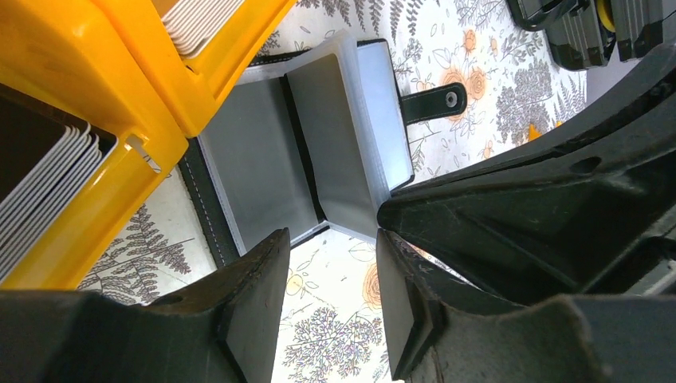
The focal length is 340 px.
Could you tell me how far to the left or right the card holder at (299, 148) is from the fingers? 2.0 centimetres to the left
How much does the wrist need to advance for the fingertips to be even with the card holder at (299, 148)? 6.1 centimetres
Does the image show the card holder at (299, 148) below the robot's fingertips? no
